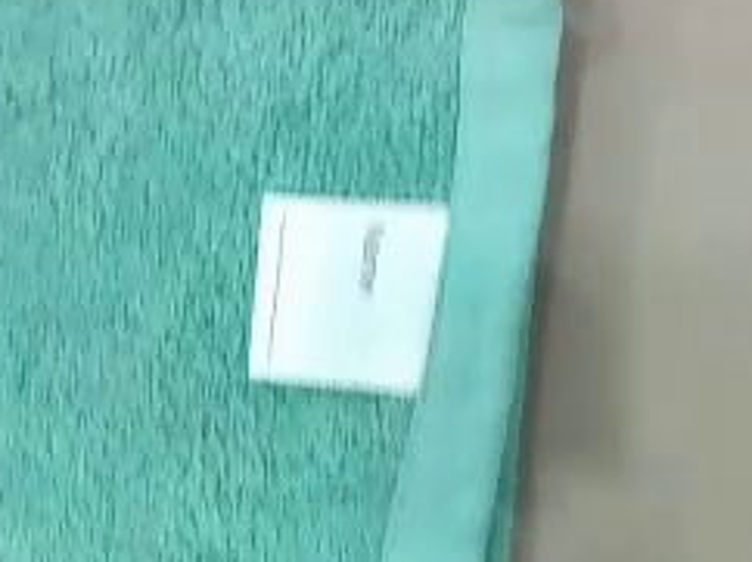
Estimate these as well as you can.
Prompt: Could you tell me the width of the small white sewn label in m? Round it. Answer in a sentence.
Response: That'd be about 0.03 m.

Prompt: Estimate the camera's range to the small white sewn label. Use m. Round it. Answer in a sentence.
Response: I'd estimate 0.20 m.

